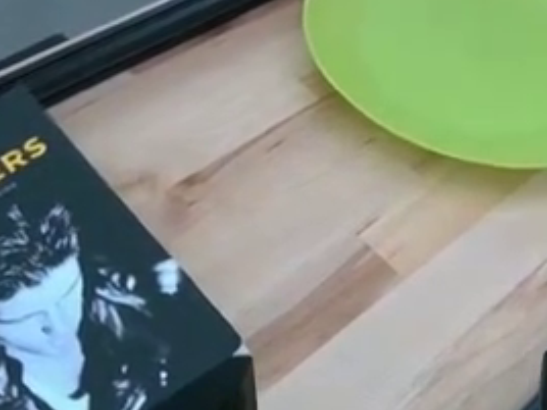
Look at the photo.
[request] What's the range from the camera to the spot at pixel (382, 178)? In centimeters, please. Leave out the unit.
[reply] 41.4
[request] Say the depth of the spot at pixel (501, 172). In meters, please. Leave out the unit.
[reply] 0.421
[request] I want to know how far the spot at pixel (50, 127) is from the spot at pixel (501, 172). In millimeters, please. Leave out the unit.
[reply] 275
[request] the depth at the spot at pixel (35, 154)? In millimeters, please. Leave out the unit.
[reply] 383
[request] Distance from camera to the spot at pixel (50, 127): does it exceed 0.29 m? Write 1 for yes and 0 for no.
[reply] 1
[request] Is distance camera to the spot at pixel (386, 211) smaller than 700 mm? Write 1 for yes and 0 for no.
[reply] 1
